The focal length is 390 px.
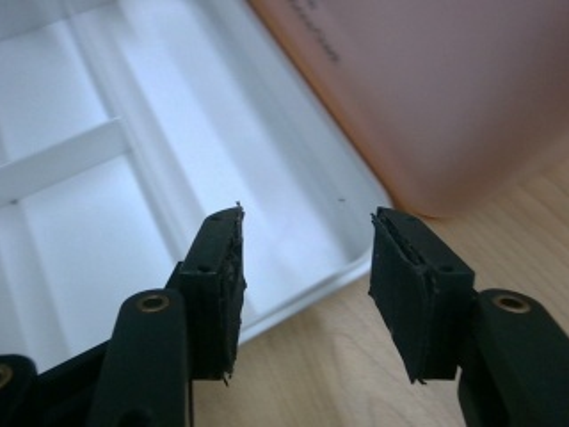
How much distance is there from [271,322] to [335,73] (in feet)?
0.374

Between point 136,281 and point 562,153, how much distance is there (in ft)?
0.636

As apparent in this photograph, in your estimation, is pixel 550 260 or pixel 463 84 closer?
pixel 463 84

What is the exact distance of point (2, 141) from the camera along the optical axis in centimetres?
19.2

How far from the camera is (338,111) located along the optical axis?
0.192 m

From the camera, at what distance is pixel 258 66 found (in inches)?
8.32

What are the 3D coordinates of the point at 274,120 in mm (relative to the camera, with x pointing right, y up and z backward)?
(-5, 48, -198)

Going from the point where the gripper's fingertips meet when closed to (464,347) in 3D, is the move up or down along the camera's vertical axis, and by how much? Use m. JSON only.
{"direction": "down", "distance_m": 0.019}

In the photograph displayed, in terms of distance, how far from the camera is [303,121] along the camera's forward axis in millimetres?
196

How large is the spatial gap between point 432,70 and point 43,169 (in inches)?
6.68

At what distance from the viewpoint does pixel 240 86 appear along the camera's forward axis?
0.206 metres

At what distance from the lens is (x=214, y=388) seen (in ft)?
0.493

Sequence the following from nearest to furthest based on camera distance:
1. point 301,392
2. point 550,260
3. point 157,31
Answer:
1. point 301,392
2. point 550,260
3. point 157,31

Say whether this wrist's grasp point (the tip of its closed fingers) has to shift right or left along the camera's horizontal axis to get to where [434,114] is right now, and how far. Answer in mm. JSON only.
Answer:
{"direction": "right", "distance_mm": 46}

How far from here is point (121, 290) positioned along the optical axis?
0.164 meters

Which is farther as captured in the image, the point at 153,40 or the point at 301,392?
the point at 153,40

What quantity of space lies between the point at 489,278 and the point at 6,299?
20.8 cm

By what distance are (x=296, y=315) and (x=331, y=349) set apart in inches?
0.77

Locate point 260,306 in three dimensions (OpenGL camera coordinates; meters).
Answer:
(-0.010, -0.039, -0.162)

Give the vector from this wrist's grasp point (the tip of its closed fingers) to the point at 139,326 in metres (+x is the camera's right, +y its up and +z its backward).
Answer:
(-0.030, -0.012, 0.051)

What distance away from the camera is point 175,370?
0.053 meters

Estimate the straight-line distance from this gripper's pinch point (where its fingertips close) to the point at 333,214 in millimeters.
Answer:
68

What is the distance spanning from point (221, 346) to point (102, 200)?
13.1 centimetres

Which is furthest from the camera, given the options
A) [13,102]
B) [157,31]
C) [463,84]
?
[157,31]

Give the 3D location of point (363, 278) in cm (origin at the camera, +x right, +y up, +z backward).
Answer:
(3.4, -2.8, -16.8)

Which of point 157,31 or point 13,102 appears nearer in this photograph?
point 13,102

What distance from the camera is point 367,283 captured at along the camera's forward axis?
167mm
